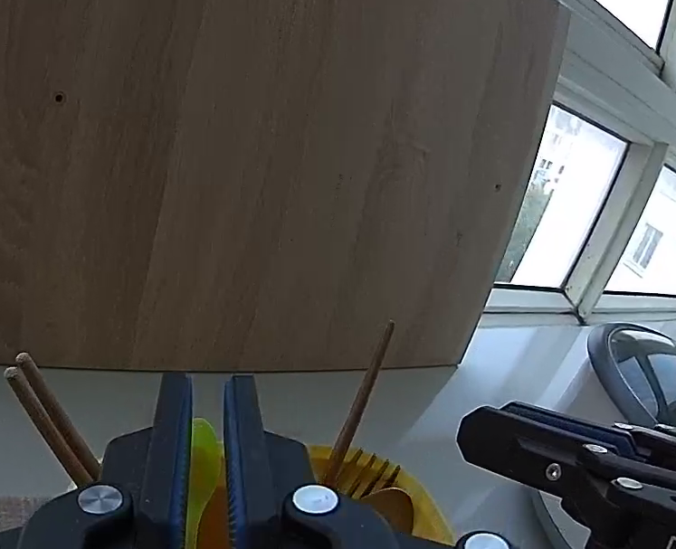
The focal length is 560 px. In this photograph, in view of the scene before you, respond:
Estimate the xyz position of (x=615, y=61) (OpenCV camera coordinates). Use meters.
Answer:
(0.375, -0.261, 0.621)

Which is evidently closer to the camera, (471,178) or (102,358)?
(102,358)

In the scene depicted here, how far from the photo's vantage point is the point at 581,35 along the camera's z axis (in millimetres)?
564

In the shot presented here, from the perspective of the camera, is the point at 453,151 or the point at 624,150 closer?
the point at 453,151

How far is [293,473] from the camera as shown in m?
0.092

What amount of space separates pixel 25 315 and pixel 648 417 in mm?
453

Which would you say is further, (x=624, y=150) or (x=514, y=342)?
(x=624, y=150)

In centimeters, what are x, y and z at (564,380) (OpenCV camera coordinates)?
(31.5, 14.3, 71.0)

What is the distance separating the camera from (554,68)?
0.524m

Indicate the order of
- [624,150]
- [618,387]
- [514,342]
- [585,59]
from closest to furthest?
[618,387]
[585,59]
[514,342]
[624,150]

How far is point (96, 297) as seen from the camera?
14.83 inches

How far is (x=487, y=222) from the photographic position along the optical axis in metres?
0.556

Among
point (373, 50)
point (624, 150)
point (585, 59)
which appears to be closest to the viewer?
point (373, 50)

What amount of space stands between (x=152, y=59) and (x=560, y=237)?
746mm

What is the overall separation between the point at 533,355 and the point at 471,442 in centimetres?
61.6

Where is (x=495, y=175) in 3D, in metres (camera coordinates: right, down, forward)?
(0.160, -0.095, 0.536)

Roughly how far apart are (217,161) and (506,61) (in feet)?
0.967

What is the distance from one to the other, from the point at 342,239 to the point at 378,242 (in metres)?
0.040

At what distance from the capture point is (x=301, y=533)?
7.6 centimetres

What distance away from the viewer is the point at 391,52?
41.8 cm

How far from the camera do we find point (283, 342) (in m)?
0.484

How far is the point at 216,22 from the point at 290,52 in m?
0.059

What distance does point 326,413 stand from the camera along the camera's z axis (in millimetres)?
474
